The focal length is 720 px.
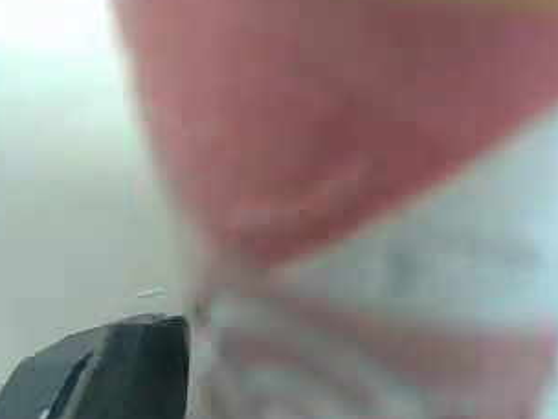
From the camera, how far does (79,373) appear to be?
7.4 cm

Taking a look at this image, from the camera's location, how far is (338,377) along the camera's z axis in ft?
0.242

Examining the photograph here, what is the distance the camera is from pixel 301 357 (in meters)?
0.077

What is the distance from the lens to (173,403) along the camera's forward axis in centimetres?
8.2

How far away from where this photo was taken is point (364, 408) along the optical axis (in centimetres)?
7.3

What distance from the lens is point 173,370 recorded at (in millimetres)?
82

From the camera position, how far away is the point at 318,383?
2.97 inches

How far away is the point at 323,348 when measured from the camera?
0.074 m

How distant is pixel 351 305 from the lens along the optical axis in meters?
0.073
